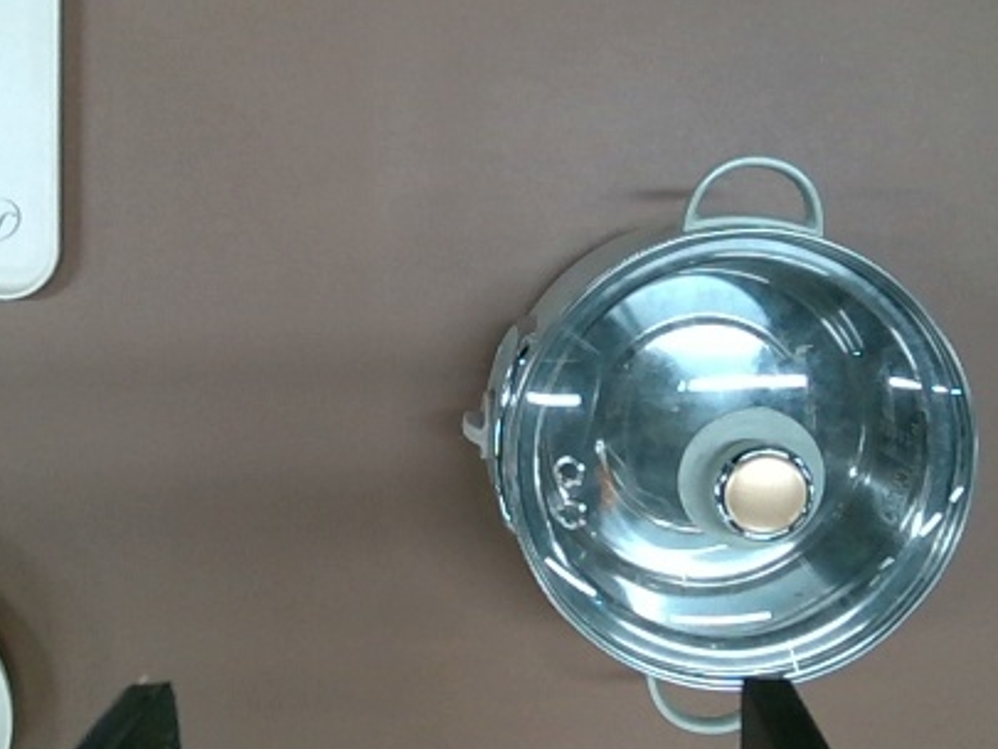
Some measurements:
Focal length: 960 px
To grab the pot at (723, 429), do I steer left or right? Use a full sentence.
Relative to the gripper, the pot at (723, 429) is on the right.

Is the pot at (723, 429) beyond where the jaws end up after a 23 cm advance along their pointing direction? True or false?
True

